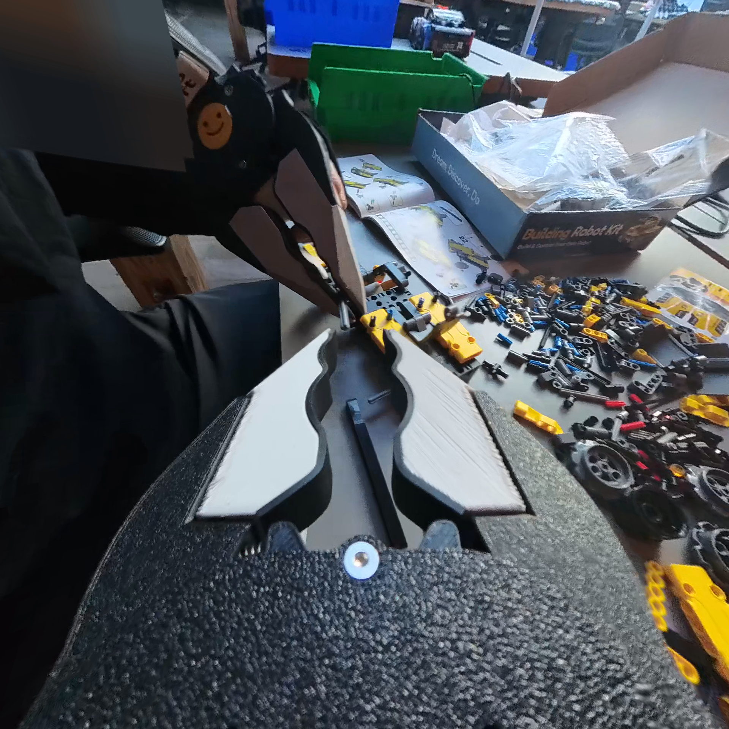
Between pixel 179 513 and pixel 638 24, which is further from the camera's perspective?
pixel 638 24

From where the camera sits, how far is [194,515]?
62 millimetres

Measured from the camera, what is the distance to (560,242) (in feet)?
1.167

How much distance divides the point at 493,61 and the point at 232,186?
3.440ft

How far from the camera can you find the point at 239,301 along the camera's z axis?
40.3 cm

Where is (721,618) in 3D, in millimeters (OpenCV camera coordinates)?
(191, 135, 163)

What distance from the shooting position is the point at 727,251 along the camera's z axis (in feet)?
1.423

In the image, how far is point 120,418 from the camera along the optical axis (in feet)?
0.698

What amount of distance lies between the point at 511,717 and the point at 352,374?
0.222 meters

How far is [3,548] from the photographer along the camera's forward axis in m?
0.146

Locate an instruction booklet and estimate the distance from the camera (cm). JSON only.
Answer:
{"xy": [418, 232], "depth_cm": 38.3}

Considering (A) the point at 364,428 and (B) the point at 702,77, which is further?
(B) the point at 702,77

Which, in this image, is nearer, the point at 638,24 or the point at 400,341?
the point at 400,341

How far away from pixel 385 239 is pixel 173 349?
28.2cm

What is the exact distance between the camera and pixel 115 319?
0.244 metres

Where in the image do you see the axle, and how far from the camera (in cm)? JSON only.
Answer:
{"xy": [344, 317], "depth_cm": 17.7}

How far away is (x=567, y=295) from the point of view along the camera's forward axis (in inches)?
13.15

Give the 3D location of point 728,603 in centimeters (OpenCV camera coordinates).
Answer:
(20.7, 13.7, 17.4)

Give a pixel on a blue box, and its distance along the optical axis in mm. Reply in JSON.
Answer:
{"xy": [493, 205], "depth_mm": 361}

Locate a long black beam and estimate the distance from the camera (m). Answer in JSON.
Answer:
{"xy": [374, 473], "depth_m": 0.200}

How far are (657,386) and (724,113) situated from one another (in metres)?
0.461
